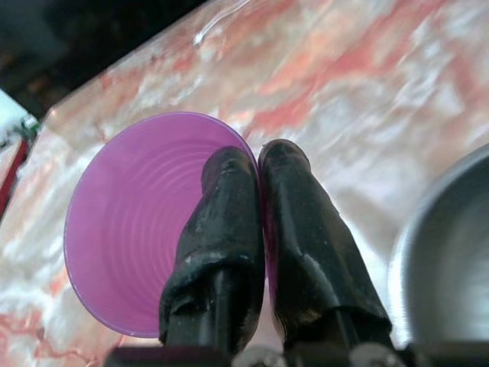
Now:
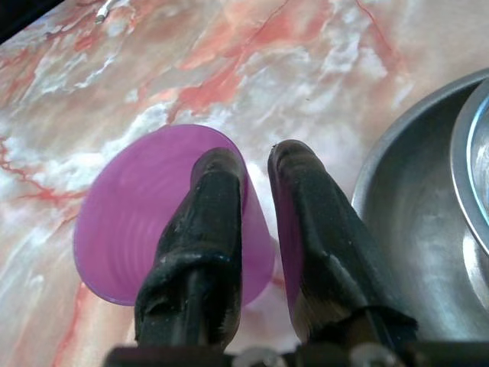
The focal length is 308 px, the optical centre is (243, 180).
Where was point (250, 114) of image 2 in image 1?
[317, 139]
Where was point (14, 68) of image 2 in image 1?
[124, 85]
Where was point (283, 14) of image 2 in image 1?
[362, 46]
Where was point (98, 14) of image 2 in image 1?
[195, 42]
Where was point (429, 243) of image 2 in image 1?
[483, 288]
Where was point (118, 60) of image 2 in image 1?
[206, 82]
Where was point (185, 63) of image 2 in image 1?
[263, 88]
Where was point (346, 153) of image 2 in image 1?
[407, 186]
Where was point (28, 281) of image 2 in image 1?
hidden
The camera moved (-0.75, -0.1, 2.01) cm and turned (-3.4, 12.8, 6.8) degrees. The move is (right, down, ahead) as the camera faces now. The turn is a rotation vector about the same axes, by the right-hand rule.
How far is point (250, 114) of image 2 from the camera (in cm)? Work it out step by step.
Same point in image 1: (317, 139)
Lens distortion: small
With the camera's turn undone = (317, 139) rotated by (3.4, -12.8, -6.8) degrees = (241, 117)
Parallax in x = 241 - 250 = -9 px, too small to triangulate
Estimated depth: about 25.7 cm
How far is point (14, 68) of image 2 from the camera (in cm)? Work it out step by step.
Same point in image 1: (124, 85)
Lens distortion: small
With the camera's turn undone = (124, 85) rotated by (3.4, -12.8, -6.8) degrees = (18, 72)
Parallax in x = 18 - 14 = 4 px, too small to triangulate
Estimated depth: about 49.4 cm
